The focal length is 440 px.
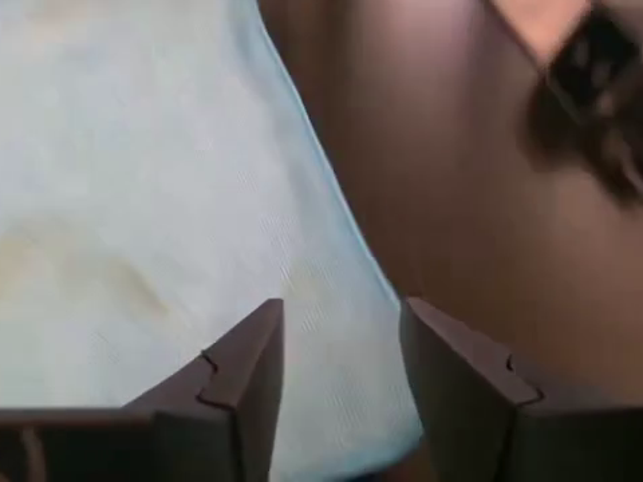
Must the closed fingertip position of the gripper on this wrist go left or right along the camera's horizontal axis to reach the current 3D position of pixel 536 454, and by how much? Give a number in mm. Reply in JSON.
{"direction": "right", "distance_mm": 21}

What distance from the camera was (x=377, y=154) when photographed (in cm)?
20.4

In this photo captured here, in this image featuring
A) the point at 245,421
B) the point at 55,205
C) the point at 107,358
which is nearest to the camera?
the point at 245,421

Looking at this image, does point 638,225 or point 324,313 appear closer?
point 324,313

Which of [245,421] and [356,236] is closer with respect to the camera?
[245,421]

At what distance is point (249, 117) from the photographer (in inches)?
8.18

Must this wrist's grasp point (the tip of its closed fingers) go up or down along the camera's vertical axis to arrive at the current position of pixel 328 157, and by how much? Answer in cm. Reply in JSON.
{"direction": "up", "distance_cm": 5.8}

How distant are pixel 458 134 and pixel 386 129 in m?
0.037

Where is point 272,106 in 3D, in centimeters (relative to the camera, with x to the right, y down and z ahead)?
(-2.4, -6.6, 21.4)

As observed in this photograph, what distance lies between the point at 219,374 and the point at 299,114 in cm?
16.8

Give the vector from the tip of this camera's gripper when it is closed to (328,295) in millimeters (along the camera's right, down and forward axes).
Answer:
(-3, 0, 53)

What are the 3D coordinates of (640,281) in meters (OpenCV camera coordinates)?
(0.133, 0.017, 0.184)

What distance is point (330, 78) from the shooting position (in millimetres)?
231

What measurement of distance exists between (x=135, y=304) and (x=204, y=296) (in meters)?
0.024

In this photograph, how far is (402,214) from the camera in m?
0.187

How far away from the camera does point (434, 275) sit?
17.3cm

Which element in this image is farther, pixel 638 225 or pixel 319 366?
pixel 638 225

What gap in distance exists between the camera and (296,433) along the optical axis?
135mm

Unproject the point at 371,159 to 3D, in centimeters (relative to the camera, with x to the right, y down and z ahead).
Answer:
(2.3, -3.7, 20.2)

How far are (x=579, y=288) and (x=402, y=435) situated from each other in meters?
0.098

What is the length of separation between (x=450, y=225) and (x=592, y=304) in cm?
6.3

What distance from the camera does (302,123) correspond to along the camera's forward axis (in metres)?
0.209

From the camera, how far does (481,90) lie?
24.1 centimetres

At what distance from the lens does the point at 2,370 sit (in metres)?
0.133

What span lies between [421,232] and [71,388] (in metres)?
0.140

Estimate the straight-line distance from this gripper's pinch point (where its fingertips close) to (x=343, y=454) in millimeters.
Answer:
52

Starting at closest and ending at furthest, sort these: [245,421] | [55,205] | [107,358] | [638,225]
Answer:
[245,421], [107,358], [55,205], [638,225]
